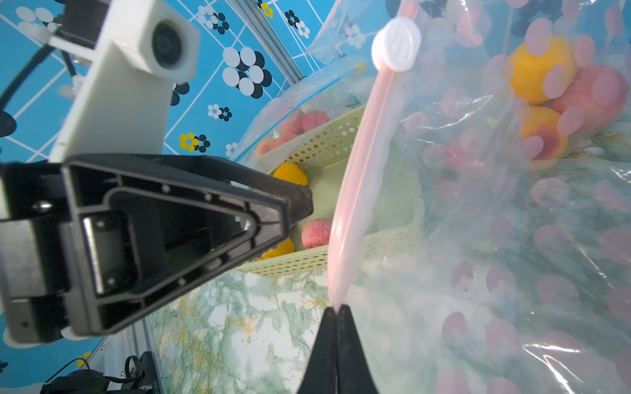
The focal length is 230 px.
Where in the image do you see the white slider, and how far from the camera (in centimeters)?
(395,45), 7.6 centimeters

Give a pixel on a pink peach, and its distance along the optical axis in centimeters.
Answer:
(315, 234), 31.2 centimeters

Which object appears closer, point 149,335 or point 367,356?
point 367,356

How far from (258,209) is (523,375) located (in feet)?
0.840

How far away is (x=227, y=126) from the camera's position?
0.675m

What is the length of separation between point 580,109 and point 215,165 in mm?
353

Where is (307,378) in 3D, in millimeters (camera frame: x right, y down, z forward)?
(-2, 45, 63)

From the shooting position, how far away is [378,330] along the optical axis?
10.52 inches

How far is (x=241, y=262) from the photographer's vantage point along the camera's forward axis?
0.100 metres

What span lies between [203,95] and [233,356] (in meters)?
0.569

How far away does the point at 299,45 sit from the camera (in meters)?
0.650

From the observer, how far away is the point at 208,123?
64.2 cm

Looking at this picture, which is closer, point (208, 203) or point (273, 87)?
point (208, 203)

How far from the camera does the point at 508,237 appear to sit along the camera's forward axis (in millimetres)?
237

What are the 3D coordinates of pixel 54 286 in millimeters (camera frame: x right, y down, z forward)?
(-101, 32, 96)

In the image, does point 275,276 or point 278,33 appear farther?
point 278,33

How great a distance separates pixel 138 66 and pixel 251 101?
0.631 meters

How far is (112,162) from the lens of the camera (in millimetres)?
90

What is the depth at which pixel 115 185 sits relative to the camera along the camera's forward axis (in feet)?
0.314
